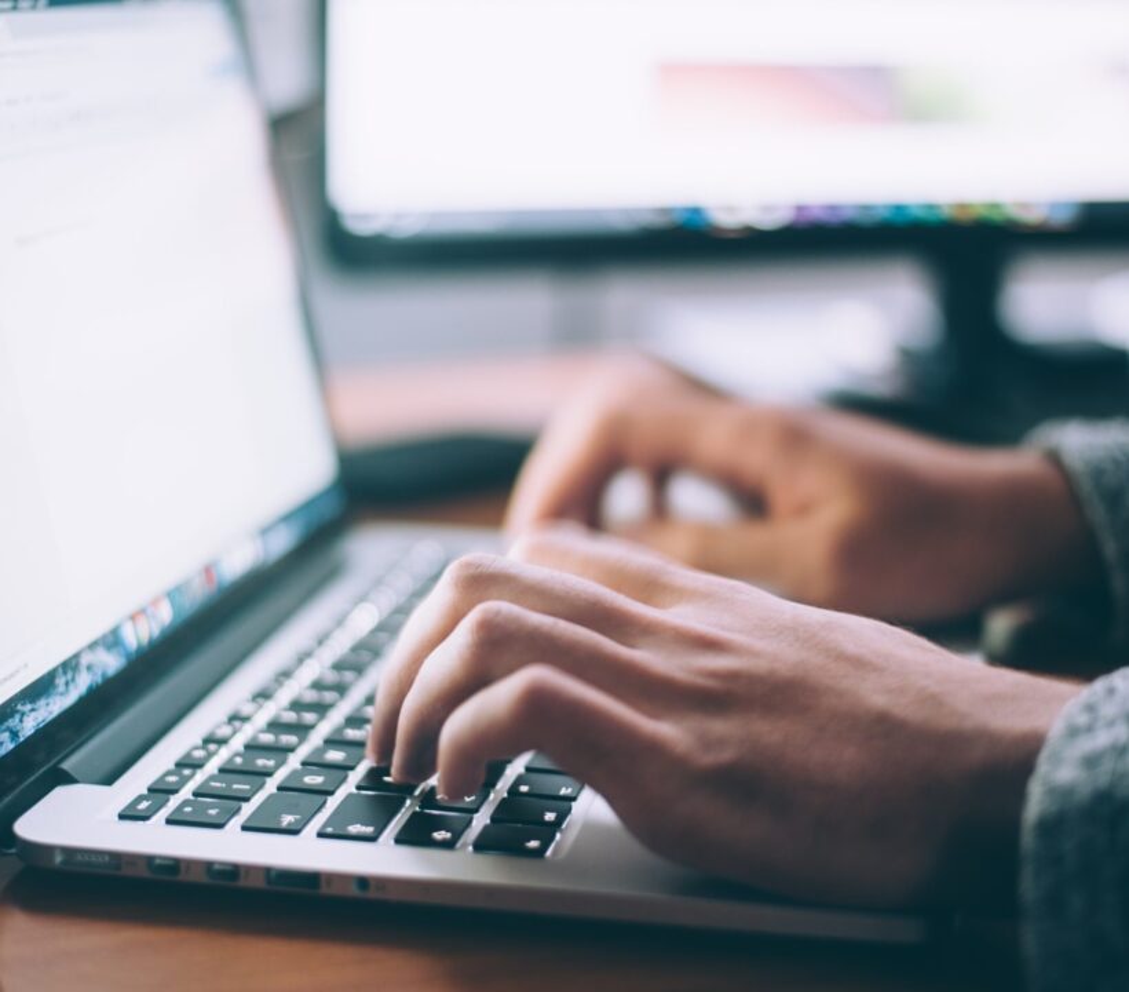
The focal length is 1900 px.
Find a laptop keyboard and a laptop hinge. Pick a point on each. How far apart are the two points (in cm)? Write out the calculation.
Laptop keyboard: at (329, 765), depth ≈ 48.6 cm
Laptop hinge: at (194, 674), depth ≈ 54.9 cm
Difference in the image plane ≈ 5.0 cm
Depth difference = 54.9 - 48.6 = 6.3 cm
Total distance = √(difference in the image plane² + depth difference²) = √(5.0² + 6.3²) = 8.0 cm
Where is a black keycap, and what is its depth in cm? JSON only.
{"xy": [361, 817], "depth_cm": 45.8}
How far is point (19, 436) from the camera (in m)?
0.493
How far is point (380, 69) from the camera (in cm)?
78.7
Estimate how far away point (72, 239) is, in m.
0.531
